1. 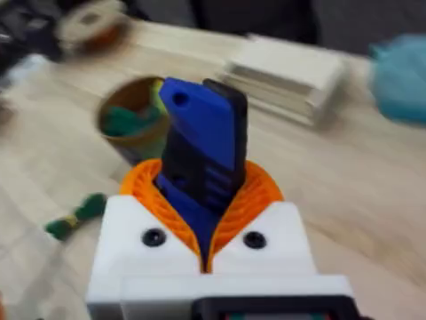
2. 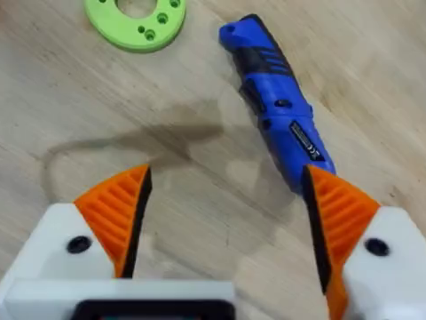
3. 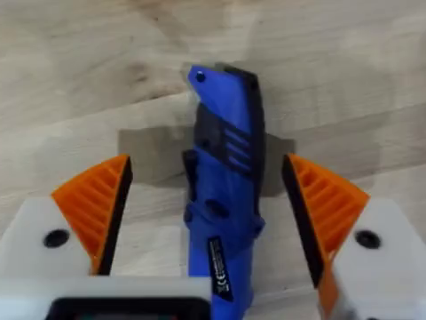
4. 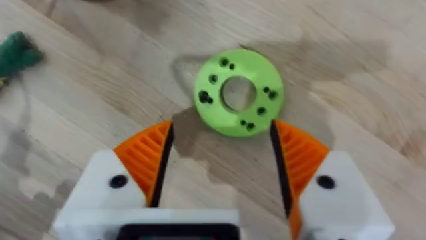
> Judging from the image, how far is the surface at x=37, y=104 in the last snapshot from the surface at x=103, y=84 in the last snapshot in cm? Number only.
9.0
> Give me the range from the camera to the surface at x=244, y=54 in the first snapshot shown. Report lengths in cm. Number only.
61.3
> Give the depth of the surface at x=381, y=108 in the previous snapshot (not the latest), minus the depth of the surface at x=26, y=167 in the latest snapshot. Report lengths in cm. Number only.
-7.1
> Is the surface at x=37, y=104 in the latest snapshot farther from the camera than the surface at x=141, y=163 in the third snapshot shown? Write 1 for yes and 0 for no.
1
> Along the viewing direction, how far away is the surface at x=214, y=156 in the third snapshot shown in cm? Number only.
20.7
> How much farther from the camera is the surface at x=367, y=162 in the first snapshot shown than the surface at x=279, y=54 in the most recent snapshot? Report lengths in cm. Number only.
20.6
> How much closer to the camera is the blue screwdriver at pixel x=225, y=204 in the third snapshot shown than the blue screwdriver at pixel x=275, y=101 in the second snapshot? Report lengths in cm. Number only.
8.0
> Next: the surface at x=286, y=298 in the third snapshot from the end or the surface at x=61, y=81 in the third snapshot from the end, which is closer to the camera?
surface at x=61, y=81 in the third snapshot from the end
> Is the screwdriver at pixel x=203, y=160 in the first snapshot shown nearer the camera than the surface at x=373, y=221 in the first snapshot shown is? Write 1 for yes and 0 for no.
1
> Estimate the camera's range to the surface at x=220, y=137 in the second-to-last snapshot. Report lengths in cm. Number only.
20.5
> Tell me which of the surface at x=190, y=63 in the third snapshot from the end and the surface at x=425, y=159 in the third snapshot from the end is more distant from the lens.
surface at x=425, y=159 in the third snapshot from the end
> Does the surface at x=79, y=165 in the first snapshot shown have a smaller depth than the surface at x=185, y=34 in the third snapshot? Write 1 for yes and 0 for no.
0
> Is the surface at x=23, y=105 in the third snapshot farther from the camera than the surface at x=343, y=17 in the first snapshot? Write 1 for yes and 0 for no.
0
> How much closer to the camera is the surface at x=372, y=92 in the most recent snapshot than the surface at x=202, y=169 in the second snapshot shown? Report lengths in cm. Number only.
8.5
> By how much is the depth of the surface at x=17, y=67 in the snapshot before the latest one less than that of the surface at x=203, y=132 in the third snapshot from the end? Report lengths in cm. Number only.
10.1
